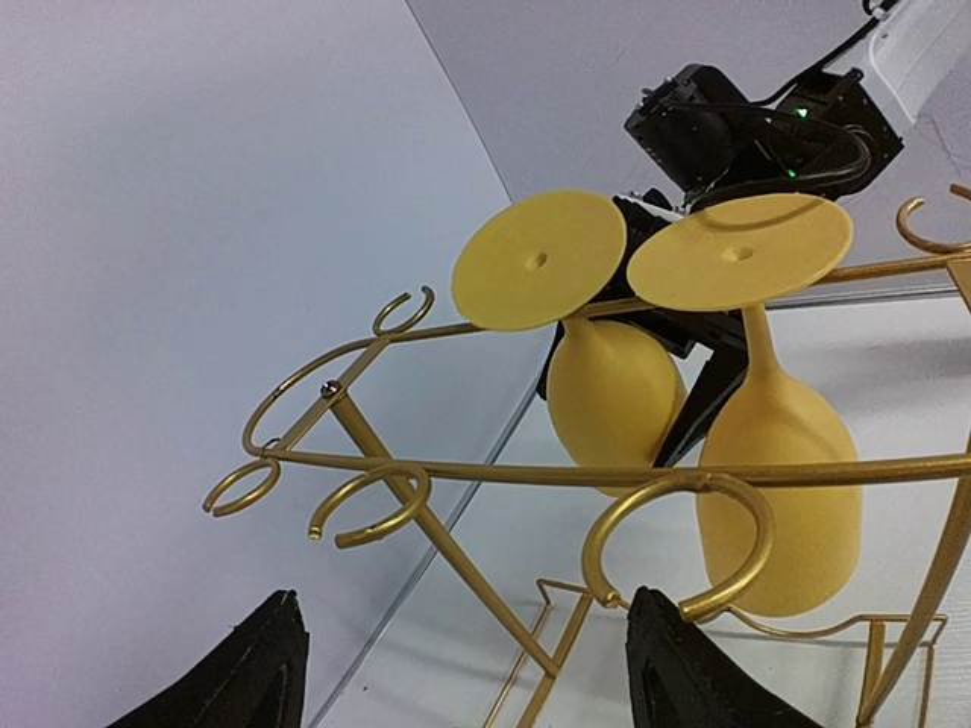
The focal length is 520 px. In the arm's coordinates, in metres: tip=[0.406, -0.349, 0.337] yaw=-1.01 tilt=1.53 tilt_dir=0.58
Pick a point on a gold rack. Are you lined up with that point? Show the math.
Gold rack: at (648, 484)
Going straight down, the gripper lands: below the picture
Error right in the picture: about 0.042 m
Error up in the picture: about 0.016 m
Picture right, in the arm's axes = (cos(yaw), sin(yaw)) = (cos(-1.01), sin(-1.01)) = (0.532, -0.847)
Picture up, in the arm's axes = (-sin(yaw), cos(yaw)) = (0.847, 0.532)
Move = error right * picture right + error up * picture up = 0.042 * (0.532, -0.847) + 0.016 * (0.847, 0.532) = (0.036, -0.027) m
Target = tip + move = (0.406, -0.349) + (0.036, -0.027) = (0.442, -0.376) m
Distance to move = sqrt(0.036^2 + (-0.027)^2) = 0.045 m
Lined up (within 0.02 m)? 0.045 >= 0.02, so no
